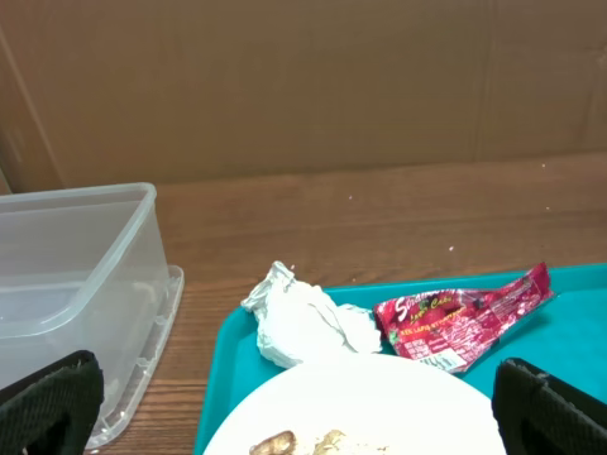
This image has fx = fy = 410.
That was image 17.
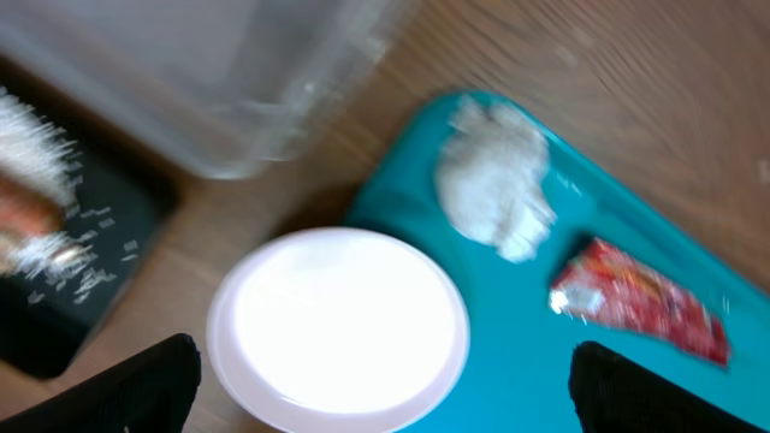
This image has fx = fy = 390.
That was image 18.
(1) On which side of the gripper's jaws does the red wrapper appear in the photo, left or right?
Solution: right
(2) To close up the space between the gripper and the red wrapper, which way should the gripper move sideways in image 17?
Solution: right
